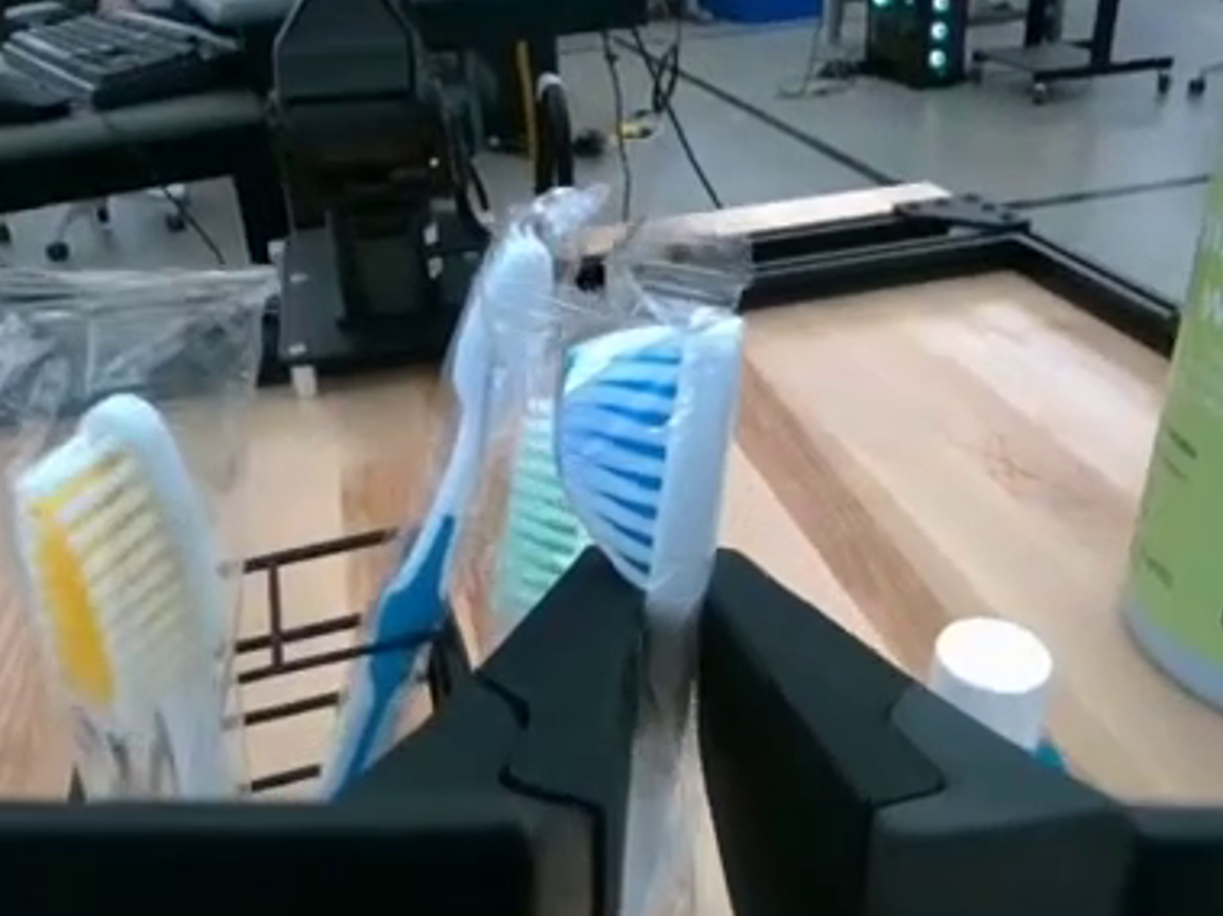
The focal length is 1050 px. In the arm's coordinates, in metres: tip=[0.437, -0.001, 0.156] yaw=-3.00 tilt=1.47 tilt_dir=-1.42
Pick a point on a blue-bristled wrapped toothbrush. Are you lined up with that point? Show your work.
Blue-bristled wrapped toothbrush: at (643, 456)
Going straight down, the gripper lands at: (661, 588)
Offset right in the picture ≈ -0.001 m
Offset up in the picture ≈ -0.006 m (measured parallel to the ground, though from here the point appears above the landing spot)
Picture right, in the arm's axes = (cos(yaw), sin(yaw)) = (cos(-3.00), sin(-3.00)) = (-0.990, -0.141)
Picture up, in the arm's axes = (-sin(yaw), cos(yaw)) = (0.141, -0.990)
Move = offset right · picture right + offset up · picture up = -0.001 · (-0.990, -0.141) + (-0.006) · (0.141, -0.990) = (0.000, 0.006) m
Target = tip + move = (0.437, -0.001) + (0.000, 0.006) = (0.437, 0.005) m
Length of the move = √(0.000² + 0.006²) = 0.006 m
Lined up (within 0.02 m)? 0.006 < 0.02, so yes
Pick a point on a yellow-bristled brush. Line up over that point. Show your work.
Yellow-bristled brush: at (127, 585)
Going straight down, the gripper lands at: (661, 588)
Offset right in the picture ≈ -0.052 m
Offset up in the picture ≈ -0.008 m
Picture right, in the arm's axes = (cos(yaw), sin(yaw)) = (cos(-3.00), sin(-3.00)) = (-0.990, -0.141)
Picture up, in the arm's axes = (-sin(yaw), cos(yaw)) = (0.141, -0.990)
Move = offset right · picture right + offset up · picture up = -0.052 · (-0.990, -0.141) + (-0.008) · (0.141, -0.990) = (0.050, 0.015) m
Target = tip + move = (0.437, -0.001) + (0.050, 0.015) = (0.487, 0.014) m
Length of the move = √(0.050² + 0.015²) = 0.052 m
Lined up before the move (within 0.02 m)? 0.052 ≥ 0.02, so no
